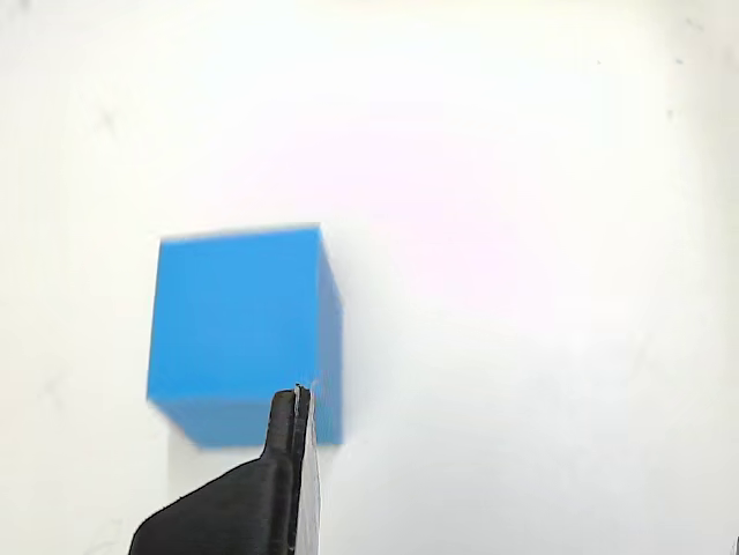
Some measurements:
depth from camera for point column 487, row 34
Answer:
304 millimetres
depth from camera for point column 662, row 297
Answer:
250 millimetres
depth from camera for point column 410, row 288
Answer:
261 millimetres
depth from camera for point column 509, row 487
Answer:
230 millimetres
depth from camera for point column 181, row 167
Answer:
293 millimetres
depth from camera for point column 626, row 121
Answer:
280 millimetres
